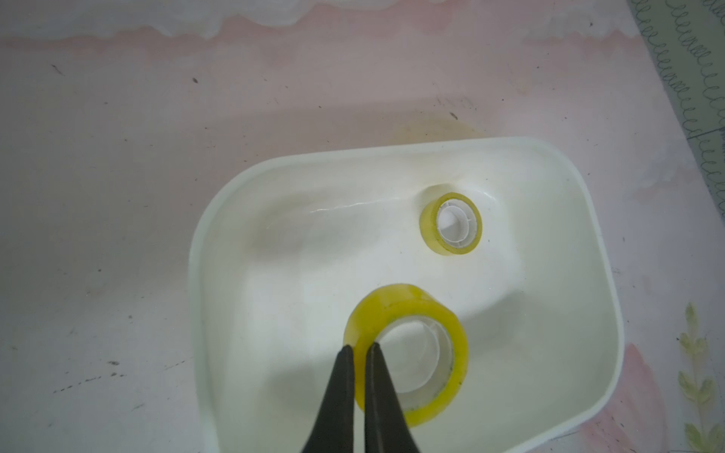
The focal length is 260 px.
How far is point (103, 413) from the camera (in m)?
0.15
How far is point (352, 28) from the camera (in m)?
0.22
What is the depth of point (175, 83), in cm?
17.9
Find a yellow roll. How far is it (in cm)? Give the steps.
Location: (461, 210)
Endpoints: (437, 198), (465, 253)
Size in the image = √((465 - 437)² + (253 - 198)²) = 62 px
Real size ≈ 4.6 cm
Depth = focal length · real size / size in the image = 260 · 4.6 / 62 = 19.3 cm
